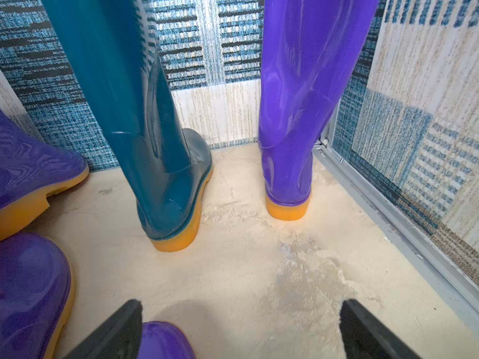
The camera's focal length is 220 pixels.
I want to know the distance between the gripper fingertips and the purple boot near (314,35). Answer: My estimate: 0.211 m.
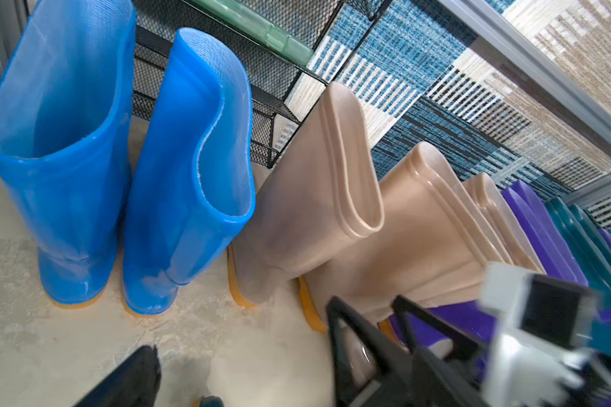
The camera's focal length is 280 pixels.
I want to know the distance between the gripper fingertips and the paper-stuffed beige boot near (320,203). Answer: My estimate: 0.150 m.
